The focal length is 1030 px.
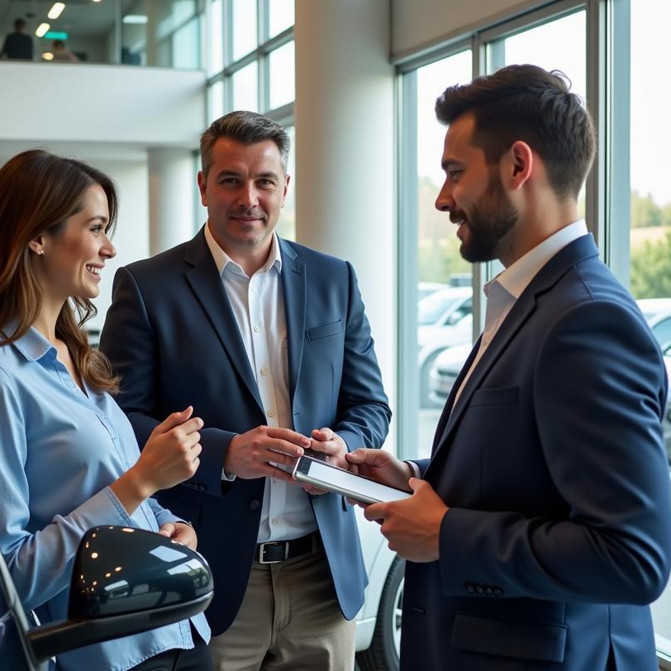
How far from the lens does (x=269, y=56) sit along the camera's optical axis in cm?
965

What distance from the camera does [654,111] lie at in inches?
164

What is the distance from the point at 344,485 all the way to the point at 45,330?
0.57 metres

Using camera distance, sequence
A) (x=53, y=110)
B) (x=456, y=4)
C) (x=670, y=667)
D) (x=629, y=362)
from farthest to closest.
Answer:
(x=53, y=110), (x=456, y=4), (x=670, y=667), (x=629, y=362)

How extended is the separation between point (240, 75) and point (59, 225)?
924cm

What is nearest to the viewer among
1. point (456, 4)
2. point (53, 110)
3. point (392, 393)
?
point (456, 4)

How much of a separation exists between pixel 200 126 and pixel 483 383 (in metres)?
10.7

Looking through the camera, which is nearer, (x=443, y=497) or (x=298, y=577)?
(x=443, y=497)

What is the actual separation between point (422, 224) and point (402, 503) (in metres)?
4.94

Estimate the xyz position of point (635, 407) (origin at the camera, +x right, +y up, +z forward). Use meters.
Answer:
(0.37, -0.09, 1.29)

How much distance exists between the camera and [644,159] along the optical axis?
13.8 feet

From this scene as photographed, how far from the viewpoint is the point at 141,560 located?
1202 mm

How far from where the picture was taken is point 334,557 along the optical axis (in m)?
2.18

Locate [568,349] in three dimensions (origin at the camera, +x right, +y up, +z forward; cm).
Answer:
(30, -2, 132)

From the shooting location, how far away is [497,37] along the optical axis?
5.11m

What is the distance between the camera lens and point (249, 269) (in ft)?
7.71

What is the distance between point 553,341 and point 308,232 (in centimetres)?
487

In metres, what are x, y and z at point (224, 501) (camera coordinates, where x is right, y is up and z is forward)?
(-0.23, -0.35, 2.17)

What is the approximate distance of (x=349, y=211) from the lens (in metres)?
6.09

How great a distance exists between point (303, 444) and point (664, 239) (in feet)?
8.61

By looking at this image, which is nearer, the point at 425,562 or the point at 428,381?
the point at 425,562

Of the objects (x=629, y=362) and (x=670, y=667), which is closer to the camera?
(x=629, y=362)

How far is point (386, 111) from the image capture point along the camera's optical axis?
6.21 m
